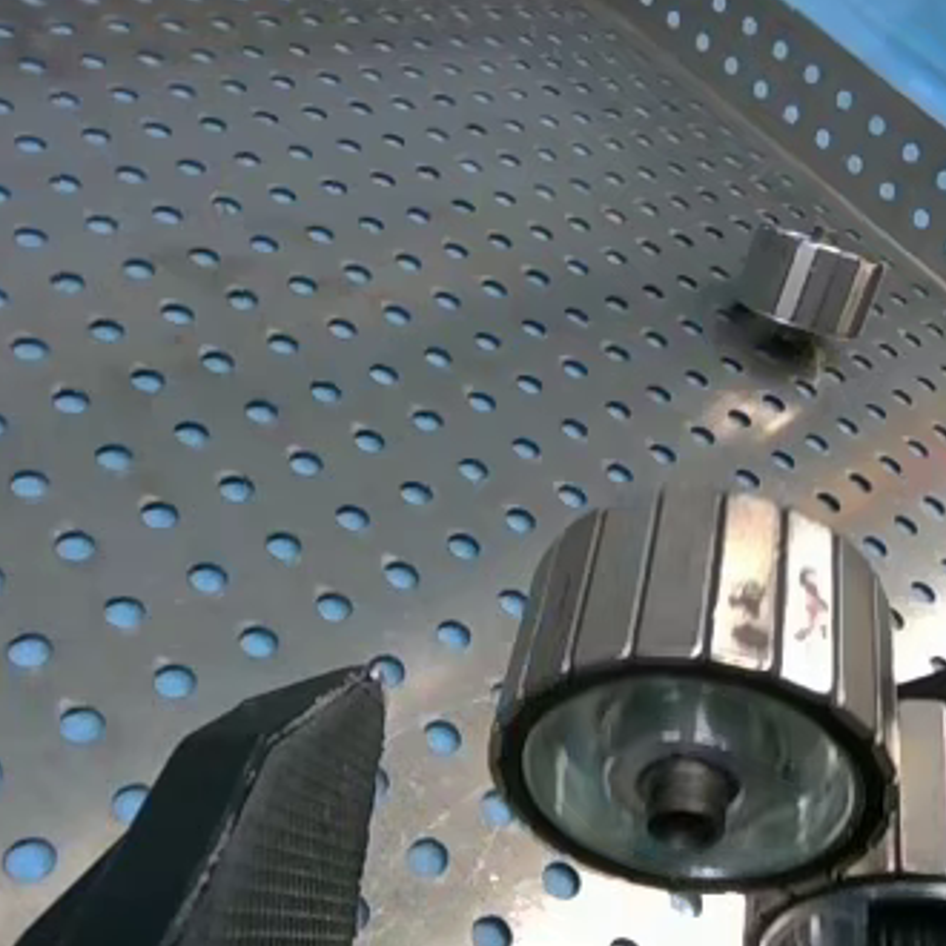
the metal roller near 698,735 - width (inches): 1.2
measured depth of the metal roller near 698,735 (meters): 0.092
